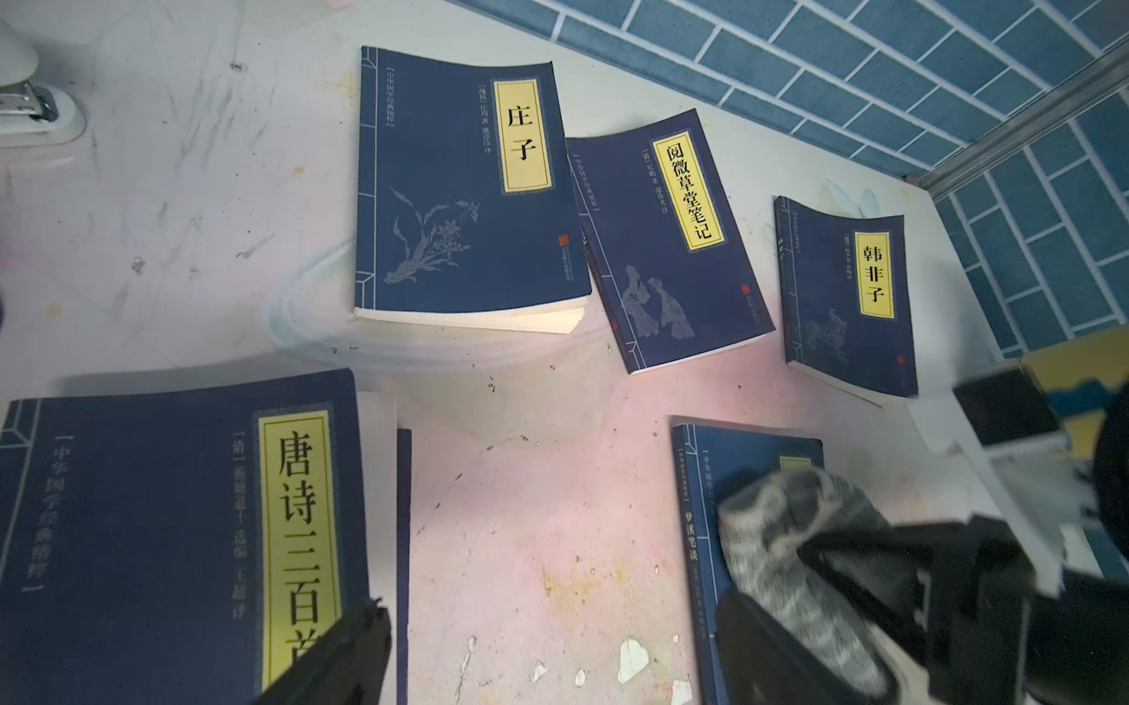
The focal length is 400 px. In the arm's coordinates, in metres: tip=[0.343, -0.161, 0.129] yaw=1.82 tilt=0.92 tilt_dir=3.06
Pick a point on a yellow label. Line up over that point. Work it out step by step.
Yellow label: at (296, 466)
Going straight down, the gripper lands at: (458, 573)
Error right in the picture ≈ -0.070 m
Error up in the picture ≈ 0.037 m
Picture right, in the arm's axes = (cos(yaw), sin(yaw)) = (cos(1.82), sin(1.82)) = (-0.247, 0.969)
Picture up, in the arm's axes = (-sin(yaw), cos(yaw)) = (-0.969, -0.247)
Move = error right × picture right + error up × picture up = -0.070 × (-0.247, 0.969) + 0.037 × (-0.969, -0.247) = (-0.019, -0.077) m
New position = tip + move = (0.343, -0.161) + (-0.019, -0.077) = (0.324, -0.238) m
Distance to move = √((-0.019)² + (-0.077)²) = 0.079 m
Lined up already (within 0.02 m)? 0.079 ≥ 0.02, so no
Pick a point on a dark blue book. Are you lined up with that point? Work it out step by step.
Dark blue book: at (844, 289)
Going straight down, the gripper lands at: (458, 573)
Error right in the picture ≈ 0.347 m
Error up in the picture ≈ 0.227 m
Picture right, in the arm's axes = (cos(yaw), sin(yaw)) = (cos(1.82), sin(1.82)) = (-0.247, 0.969)
Picture up, in the arm's axes = (-sin(yaw), cos(yaw)) = (-0.969, -0.247)
Move = error right × picture right + error up × picture up = 0.347 × (-0.247, 0.969) + 0.227 × (-0.969, -0.247) = (-0.306, 0.280) m
New position = tip + move = (0.343, -0.161) + (-0.306, 0.280) = (0.037, 0.119) m
Distance to move = √((-0.306)² + 0.280²) = 0.415 m
Lined up (within 0.02 m)? 0.415 ≥ 0.02, so no
